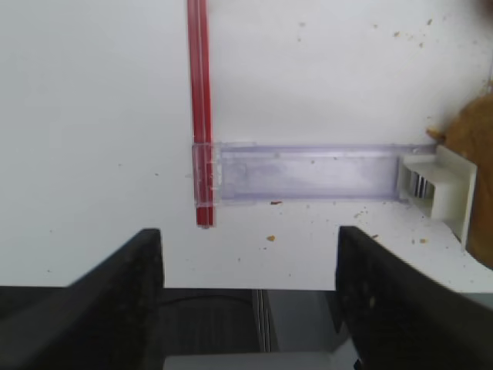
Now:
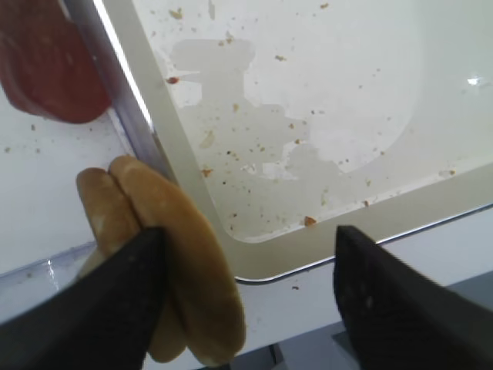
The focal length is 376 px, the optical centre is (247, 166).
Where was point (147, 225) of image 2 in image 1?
moved
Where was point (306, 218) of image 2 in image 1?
out of view
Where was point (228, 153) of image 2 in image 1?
out of view
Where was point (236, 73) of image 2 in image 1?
out of view
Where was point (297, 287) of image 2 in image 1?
out of view
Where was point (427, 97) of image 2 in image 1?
out of view
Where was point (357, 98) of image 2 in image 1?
out of view
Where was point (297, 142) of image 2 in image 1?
out of view
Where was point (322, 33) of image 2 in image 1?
out of view
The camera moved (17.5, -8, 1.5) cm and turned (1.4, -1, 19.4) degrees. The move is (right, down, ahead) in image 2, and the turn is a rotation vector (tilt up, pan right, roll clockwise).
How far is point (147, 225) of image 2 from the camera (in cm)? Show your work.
Match in image 1: it moved, so can't triangulate
Depth ≈ 12.4 cm
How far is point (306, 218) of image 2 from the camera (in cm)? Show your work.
Match in image 1: out of view, so can't triangulate
Depth ≈ 20.9 cm
